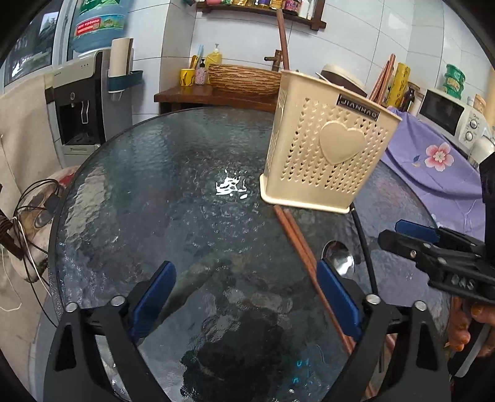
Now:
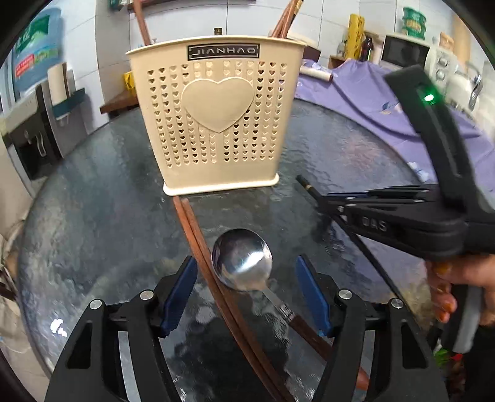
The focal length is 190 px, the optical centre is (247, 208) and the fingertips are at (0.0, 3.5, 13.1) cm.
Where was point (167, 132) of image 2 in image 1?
[296, 151]
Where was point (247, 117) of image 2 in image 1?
[353, 159]
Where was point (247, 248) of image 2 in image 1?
[341, 259]
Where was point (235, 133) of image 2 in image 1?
[341, 168]
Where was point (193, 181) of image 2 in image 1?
[292, 196]
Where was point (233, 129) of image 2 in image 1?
[340, 165]
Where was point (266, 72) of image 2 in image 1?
[376, 132]
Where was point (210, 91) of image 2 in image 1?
[340, 133]
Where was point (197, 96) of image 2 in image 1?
[331, 133]
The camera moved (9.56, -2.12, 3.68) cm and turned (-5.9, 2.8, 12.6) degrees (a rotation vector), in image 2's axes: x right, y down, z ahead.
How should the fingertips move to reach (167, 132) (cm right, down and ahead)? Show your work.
In image 1: (296, 151)
Lens distortion: too large to triangulate
Depth ≈ 14.5 cm
Right of the camera ≈ -6.9 cm
Down from the camera ≈ -6.6 cm
Offset = (right, down, depth) - fingertips = (-6.9, -6.6, 14.5) - (0.0, 3.5, 13.1) = (-6.9, -10.1, 1.4) cm
Between the fingers? no
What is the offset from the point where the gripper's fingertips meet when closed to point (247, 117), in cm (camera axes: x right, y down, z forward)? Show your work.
In image 1: (353, 159)
Lens distortion: too large to triangulate
Depth ≈ 15.3 cm
Right of the camera ≈ 0.0 cm
Down from the camera ≈ -8.0 cm
Offset = (right, down, depth) - fingertips = (0.0, -8.0, 15.3) - (0.0, 3.5, 13.1) = (0.0, -11.5, 2.2) cm
Between the fingers? no
